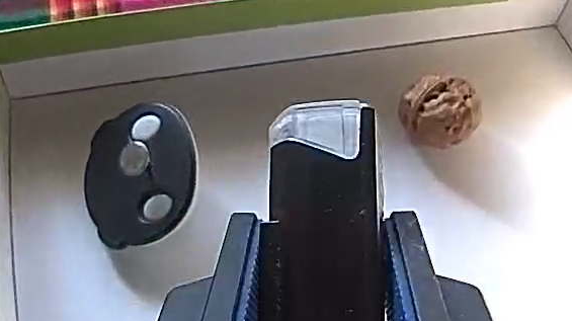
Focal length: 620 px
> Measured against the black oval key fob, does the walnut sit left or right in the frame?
Right.
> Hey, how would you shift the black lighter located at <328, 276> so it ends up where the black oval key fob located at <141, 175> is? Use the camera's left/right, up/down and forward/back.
Left by 5.5 cm, up by 0.4 cm and forward by 7.8 cm.
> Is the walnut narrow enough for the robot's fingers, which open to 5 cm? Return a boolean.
True
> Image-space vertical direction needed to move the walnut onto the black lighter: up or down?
Down.
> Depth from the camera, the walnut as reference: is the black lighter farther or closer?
Closer.
